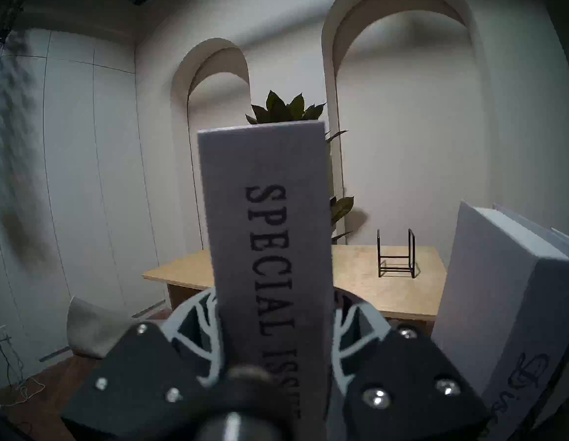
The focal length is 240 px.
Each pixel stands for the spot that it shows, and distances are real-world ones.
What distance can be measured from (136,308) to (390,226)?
2143 mm

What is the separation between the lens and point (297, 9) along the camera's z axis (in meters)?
1.219

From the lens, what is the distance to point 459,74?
1075mm

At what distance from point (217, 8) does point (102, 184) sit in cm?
157.0

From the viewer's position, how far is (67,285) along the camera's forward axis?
1451mm

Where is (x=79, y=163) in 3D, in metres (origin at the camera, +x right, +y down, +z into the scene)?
(-1.510, -0.417, 1.540)

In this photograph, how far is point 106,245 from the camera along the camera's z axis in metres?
1.745

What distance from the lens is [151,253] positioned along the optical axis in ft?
6.967

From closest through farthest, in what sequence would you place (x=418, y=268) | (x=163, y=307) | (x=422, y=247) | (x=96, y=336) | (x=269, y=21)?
(x=418, y=268)
(x=422, y=247)
(x=269, y=21)
(x=96, y=336)
(x=163, y=307)

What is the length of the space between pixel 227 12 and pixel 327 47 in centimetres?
77.8

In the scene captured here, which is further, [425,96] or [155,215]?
[155,215]

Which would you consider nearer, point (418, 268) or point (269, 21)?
point (418, 268)

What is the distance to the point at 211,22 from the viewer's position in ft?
4.885

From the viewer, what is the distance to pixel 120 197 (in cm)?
185.0

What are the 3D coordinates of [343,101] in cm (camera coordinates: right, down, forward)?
(35.8, -71.7, 139.3)

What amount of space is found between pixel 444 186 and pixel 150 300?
96.52 inches

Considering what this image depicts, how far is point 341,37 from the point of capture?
1321 mm
